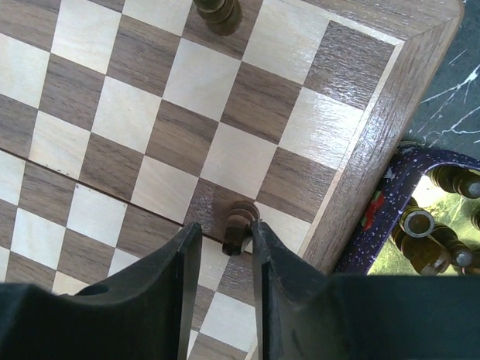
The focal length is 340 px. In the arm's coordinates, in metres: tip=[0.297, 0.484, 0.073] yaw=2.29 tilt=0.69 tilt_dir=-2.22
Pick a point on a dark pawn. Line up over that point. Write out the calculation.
Dark pawn: at (443, 234)
Going straight down, the gripper lands at: (227, 224)
Offset right in the image ~ 0.107 m
Offset up in the image ~ -0.011 m
Image right, in the arm's axes = (cos(yaw), sin(yaw)) = (cos(2.29), sin(2.29)) = (-0.659, 0.752)
Image up, in the arm's axes = (-sin(yaw), cos(yaw)) = (-0.752, -0.659)
Move = offset right * image right + offset up * image up = 0.107 * (-0.659, 0.752) + (-0.011) * (-0.752, -0.659) = (-0.062, 0.088) m
Target = tip + move = (0.297, 0.484) + (-0.062, 0.088) = (0.235, 0.572) m
Length of the move = sqrt((-0.062)**2 + 0.088**2) = 0.108 m
Lined up before moving (within 0.02 m)? 0.108 >= 0.02, so no
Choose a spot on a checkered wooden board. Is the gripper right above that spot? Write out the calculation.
Checkered wooden board: at (110, 120)
Going straight down, the gripper lands at: (227, 224)
Offset right in the image ~ -0.063 m
Offset up in the image ~ 0.048 m
Image right, in the arm's axes = (cos(yaw), sin(yaw)) = (cos(2.29), sin(2.29)) = (-0.659, 0.752)
Image up, in the arm's axes = (-sin(yaw), cos(yaw)) = (-0.752, -0.659)
Move = offset right * image right + offset up * image up = -0.063 * (-0.659, 0.752) + 0.048 * (-0.752, -0.659) = (0.005, -0.079) m
Target = tip + move = (0.297, 0.484) + (0.005, -0.079) = (0.302, 0.405) m
Length of the move = sqrt(0.005**2 + (-0.079)**2) = 0.079 m
Lined up (within 0.02 m)? 0.079 >= 0.02, so no
